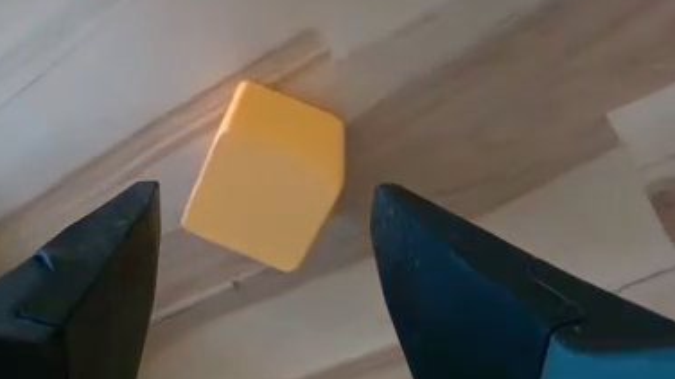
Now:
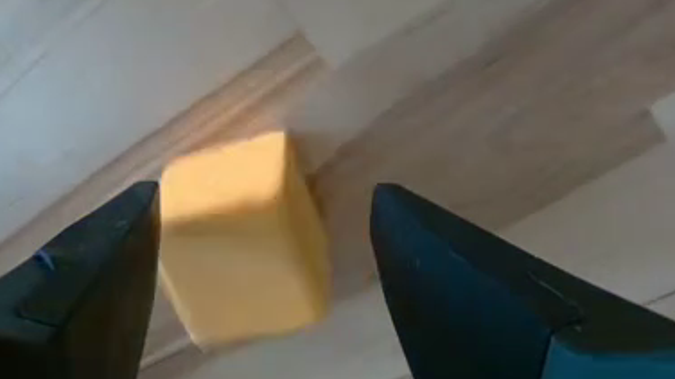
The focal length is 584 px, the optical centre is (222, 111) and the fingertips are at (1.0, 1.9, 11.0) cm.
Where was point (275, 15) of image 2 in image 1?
[289, 12]
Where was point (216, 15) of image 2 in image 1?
[240, 9]
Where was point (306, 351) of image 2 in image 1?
[307, 312]
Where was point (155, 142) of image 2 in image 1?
[181, 115]
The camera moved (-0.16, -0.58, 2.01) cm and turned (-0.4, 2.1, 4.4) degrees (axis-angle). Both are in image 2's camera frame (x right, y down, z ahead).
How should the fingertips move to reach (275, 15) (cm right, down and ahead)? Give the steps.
In image 1: (289, 12)
Lens distortion: small, but the point shifts too little to triangulate reliably
Depth ≈ 11.3 cm
Right of the camera = (x - centre x) · depth / focal length = (275 - 222) · 11.3 / 584 = 1.0 cm
Down from the camera = (y - centre y) · depth / focal length = (15 - 111) · 11.3 / 584 = -1.9 cm
Offset = (right, down, depth) - fingertips = (1.0, -1.9, 11.3) - (1.0, 1.9, 11.0) = (0.0, -3.8, 0.3) cm
Between the fingers? no
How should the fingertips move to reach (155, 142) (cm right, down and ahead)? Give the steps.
In image 1: (181, 115)
Lens distortion: small
Corrected for the turn = (181, 115) rotated by (0.4, -2.1, -4.4) degrees = (160, 115)
Parallax in y = 115 - 142 = -27 px
Pixels from centre = 115 - 111 = 4 px
Depth = (focal length · move down - pixels from centre · move ahead) / parallax = (584 · (-0.58) - 4 · 2.01) / (-27) = (-338.72 - 8.04) / (-27) = -346.76 / (-27) = 12.8 cm
Right of the camera = (x - centre x) · depth / focal length = (155 - 222) · 12.8 / 584 = -1.5 cm
Down from the camera = (y - centre y) · depth / focal length = (142 - 111) · 12.8 / 584 = 0.7 cm
Offset = (right, down, depth) - fingertips = (-1.5, 0.7, 12.8) - (1.0, 1.9, 11.0) = (-2.5, -1.2, 1.8) cm
Between the fingers? no
